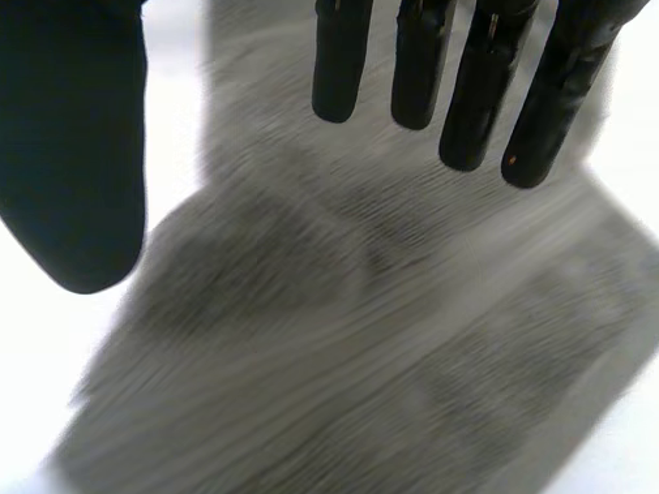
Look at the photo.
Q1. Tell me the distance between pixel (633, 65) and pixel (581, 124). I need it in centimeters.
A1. 12.7

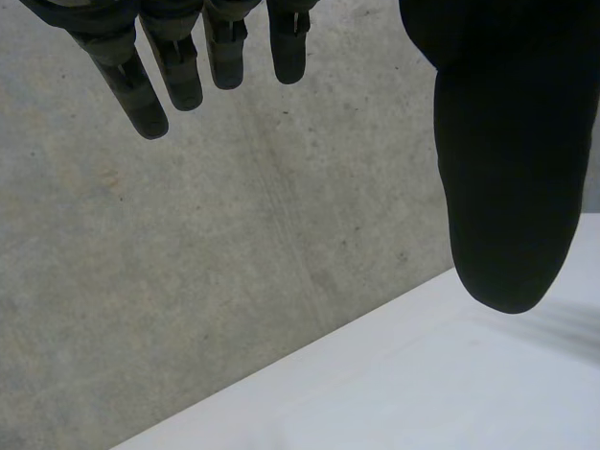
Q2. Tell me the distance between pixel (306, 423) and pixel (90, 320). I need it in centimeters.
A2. 38.2

